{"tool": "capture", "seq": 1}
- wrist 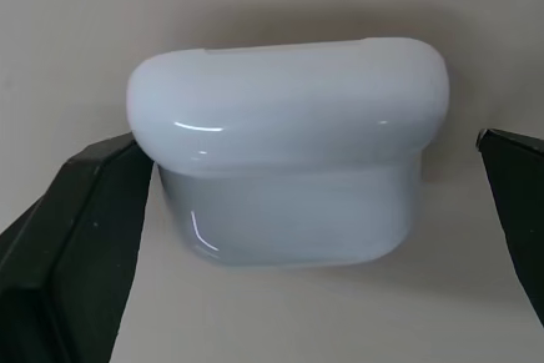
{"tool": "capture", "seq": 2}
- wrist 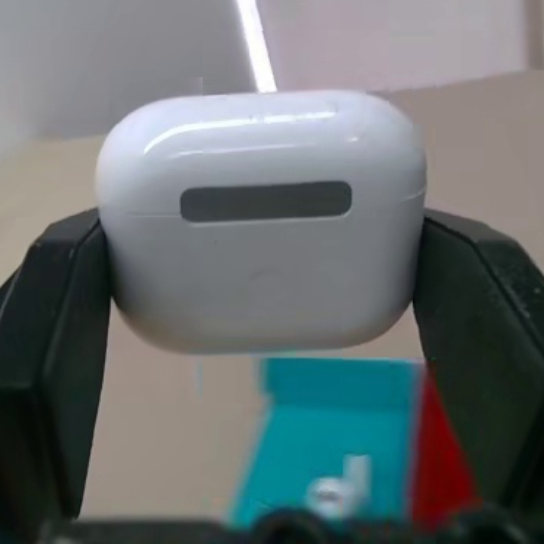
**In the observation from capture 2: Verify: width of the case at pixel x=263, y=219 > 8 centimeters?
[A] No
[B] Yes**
A

